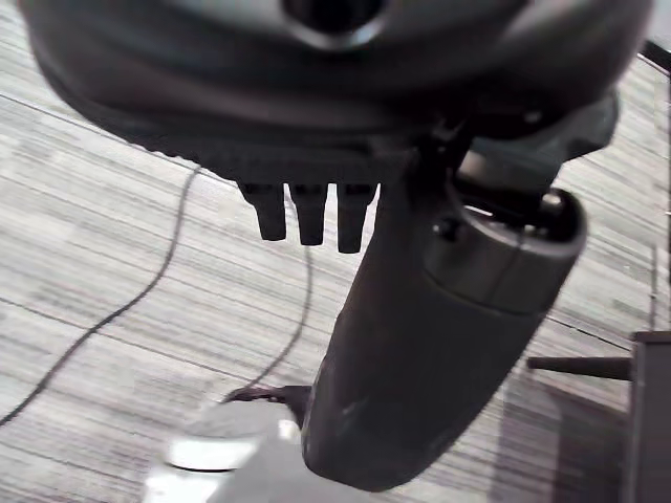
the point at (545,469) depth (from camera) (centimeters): 68.6
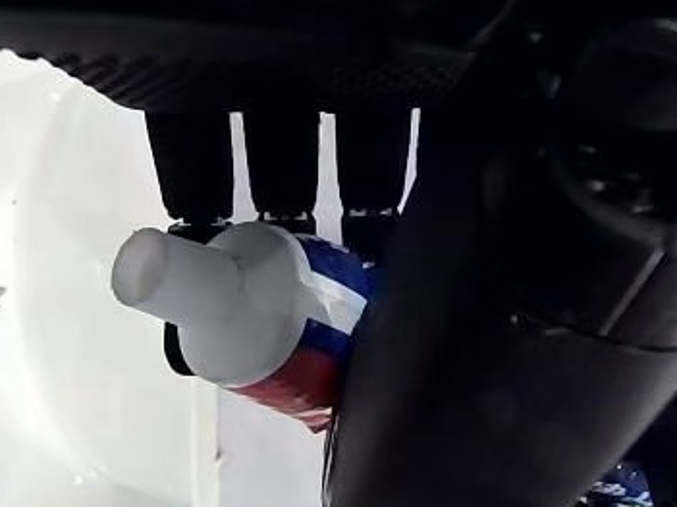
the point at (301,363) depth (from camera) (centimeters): 9.2
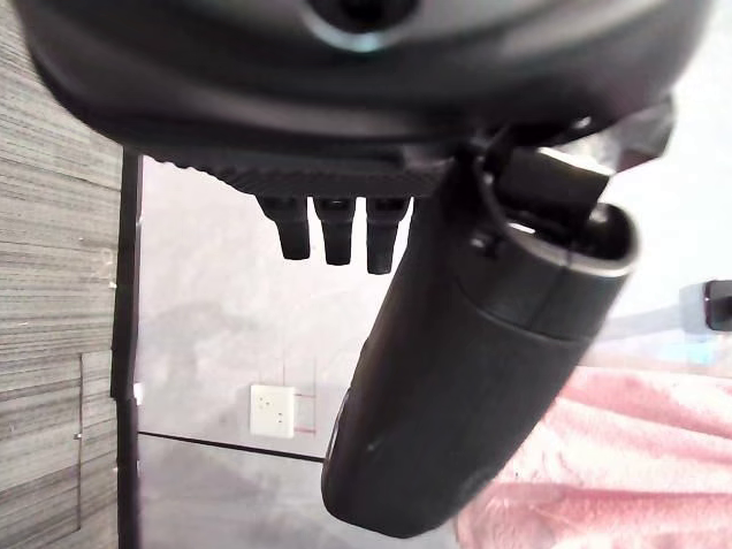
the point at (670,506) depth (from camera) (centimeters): 35.1
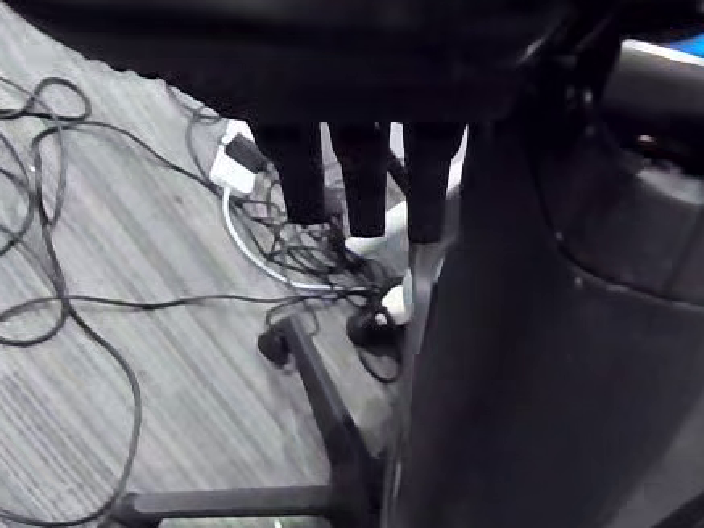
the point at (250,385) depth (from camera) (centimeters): 87.2
